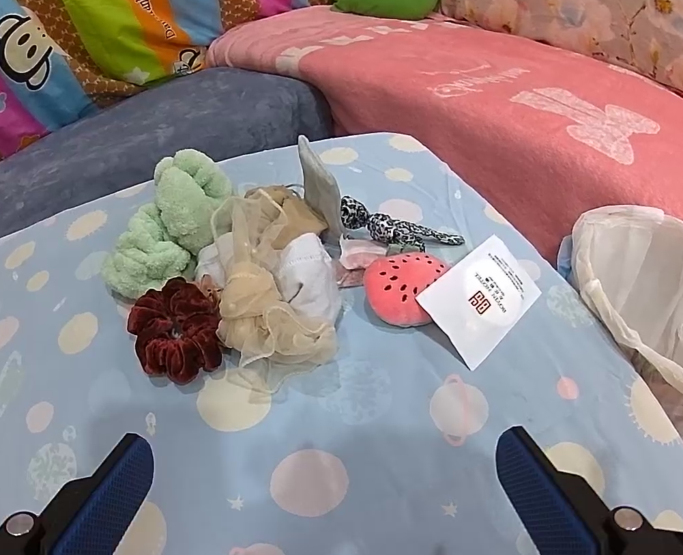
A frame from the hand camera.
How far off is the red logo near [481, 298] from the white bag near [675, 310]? Approx. 325 mm
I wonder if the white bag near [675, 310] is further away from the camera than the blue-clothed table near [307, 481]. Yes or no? Yes
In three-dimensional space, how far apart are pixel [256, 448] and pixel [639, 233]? Approx. 459 mm
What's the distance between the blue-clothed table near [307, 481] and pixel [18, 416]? Approx. 253 mm
